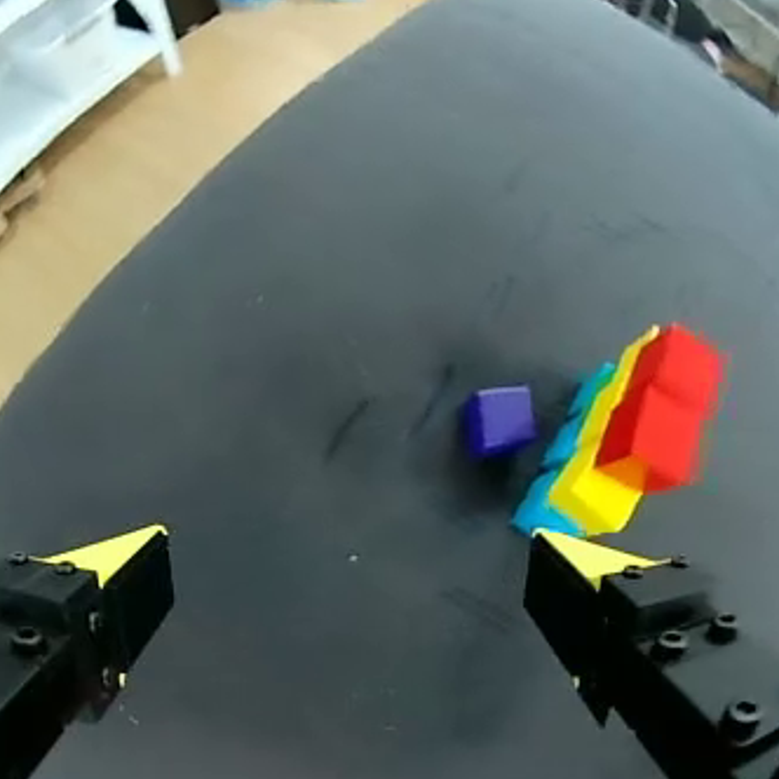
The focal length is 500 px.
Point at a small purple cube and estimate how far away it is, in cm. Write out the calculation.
Location: (498, 414)
Endpoints: (494, 387), (503, 450)
Span in the image = √((503 − 494)² + (450 − 387)²) = 64 px
Real span ≈ 3.3 cm
Distance = focal length × real span ÷ span in the image = 500 × 3.3 ÷ 64 = 25.8 cm
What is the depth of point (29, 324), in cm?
104.2
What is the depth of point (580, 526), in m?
0.187
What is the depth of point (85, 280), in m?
1.084
